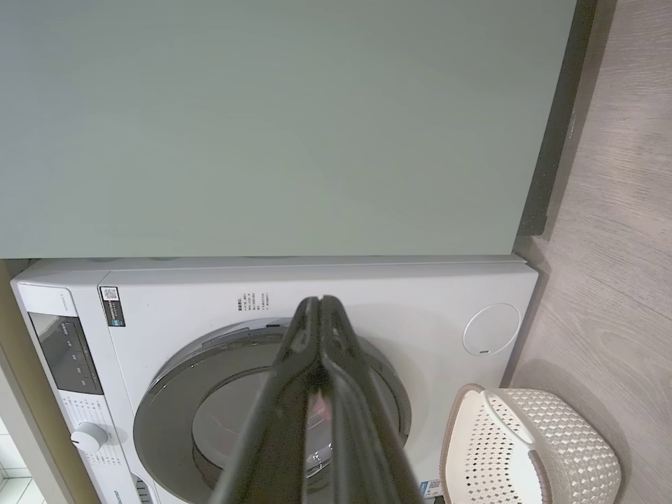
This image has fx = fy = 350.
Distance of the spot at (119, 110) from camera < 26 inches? yes
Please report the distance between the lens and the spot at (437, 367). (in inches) 26.1 inches
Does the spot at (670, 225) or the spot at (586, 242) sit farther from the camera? the spot at (586, 242)
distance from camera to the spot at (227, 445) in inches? 25.9 inches
